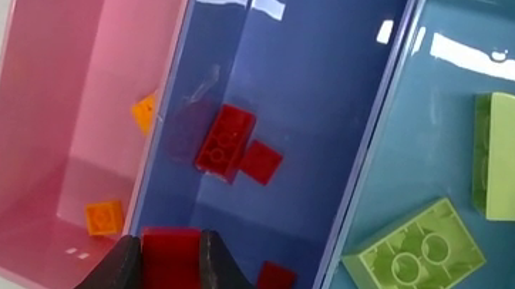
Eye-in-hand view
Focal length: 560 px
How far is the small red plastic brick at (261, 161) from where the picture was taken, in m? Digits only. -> 0.262
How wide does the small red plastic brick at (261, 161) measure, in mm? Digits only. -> 16
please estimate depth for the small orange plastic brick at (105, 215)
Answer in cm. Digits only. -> 28.8
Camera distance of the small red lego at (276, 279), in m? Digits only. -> 0.268
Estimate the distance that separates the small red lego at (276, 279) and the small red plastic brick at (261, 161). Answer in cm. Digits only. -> 5.7
